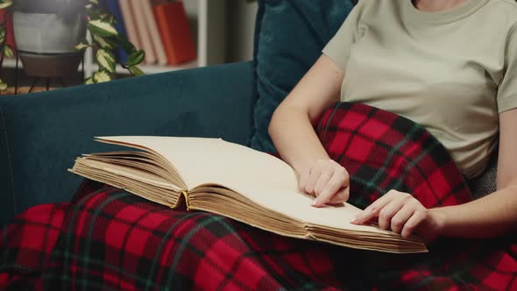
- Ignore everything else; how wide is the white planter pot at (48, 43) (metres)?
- 0.16 m.
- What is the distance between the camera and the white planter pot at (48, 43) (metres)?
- 2.39 m.
